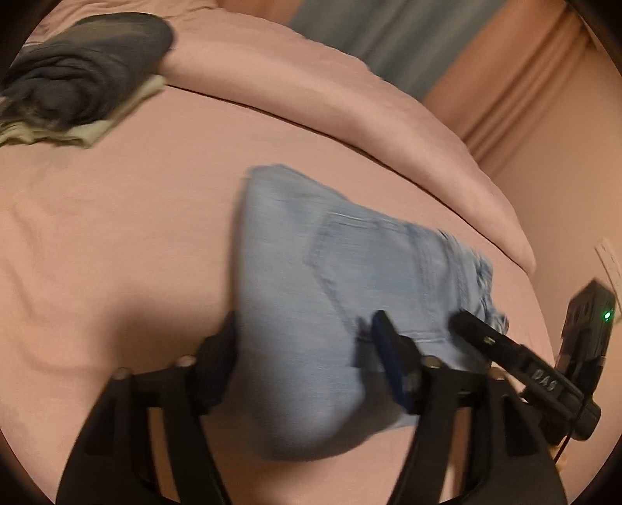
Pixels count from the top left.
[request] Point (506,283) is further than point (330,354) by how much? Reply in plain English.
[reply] It's 32 centimeters deeper.
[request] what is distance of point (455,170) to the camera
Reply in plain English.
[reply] It's about 44 centimeters away.
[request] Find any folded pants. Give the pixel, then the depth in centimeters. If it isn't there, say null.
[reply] (311,280), 14 centimeters
